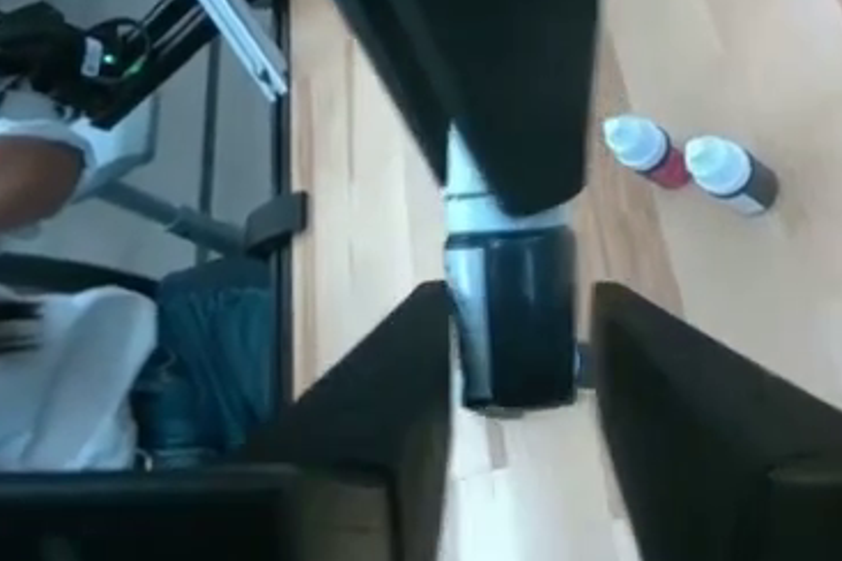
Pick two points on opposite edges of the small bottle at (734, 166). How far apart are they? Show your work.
Physical size ≈ 1.9 cm
Edge pixels: (714, 197), (746, 149)
Size in pixels = √((746 − 714)² + (197 − 149)²) = 58 px
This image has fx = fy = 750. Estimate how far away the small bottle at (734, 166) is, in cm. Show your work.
Depth = focal length × physical size / size in pixels = 750 × 1.9 / 58 = 24.6 cm
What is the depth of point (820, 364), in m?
0.239
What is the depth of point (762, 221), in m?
0.265
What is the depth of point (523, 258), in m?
0.095
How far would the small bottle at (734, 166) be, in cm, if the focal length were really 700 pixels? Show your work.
Depth = focal length × physical size / size in pixels = 700 × 1.9 / 58 = 22.9 cm
